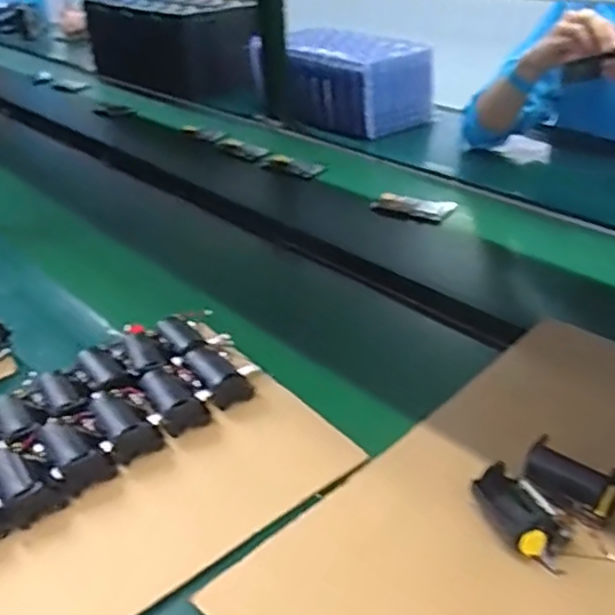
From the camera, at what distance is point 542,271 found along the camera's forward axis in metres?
1.251

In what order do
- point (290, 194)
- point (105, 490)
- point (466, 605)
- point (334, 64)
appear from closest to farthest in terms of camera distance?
point (466, 605) < point (105, 490) < point (334, 64) < point (290, 194)

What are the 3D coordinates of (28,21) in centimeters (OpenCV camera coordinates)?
(-102.6, -105.1, 239.6)

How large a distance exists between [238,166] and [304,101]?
215mm

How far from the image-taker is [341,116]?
4.405ft

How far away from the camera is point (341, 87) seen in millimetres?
1308

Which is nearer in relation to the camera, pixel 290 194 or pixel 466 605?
pixel 466 605

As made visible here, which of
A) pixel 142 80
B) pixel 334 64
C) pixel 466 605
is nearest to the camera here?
pixel 466 605

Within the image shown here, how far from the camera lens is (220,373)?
2.122ft

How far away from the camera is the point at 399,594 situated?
0.482 meters

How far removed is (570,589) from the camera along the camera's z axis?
1.581 ft

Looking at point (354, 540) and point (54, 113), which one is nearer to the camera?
point (354, 540)

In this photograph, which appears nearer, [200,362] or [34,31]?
[200,362]

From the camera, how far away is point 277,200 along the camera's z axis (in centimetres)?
149.9

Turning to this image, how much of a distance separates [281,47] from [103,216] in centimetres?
52.1

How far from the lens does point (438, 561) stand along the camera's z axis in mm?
501

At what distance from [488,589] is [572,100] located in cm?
104.7

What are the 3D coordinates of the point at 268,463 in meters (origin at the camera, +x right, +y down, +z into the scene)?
(-0.039, 0.153, 0.639)

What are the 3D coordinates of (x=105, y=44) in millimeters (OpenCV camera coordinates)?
(-563, -736, 1823)

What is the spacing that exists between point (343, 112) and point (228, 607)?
106.4cm

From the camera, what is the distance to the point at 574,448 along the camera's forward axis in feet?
1.868

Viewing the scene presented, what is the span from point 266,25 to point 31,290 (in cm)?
77.6

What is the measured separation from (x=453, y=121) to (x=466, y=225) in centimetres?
26.4
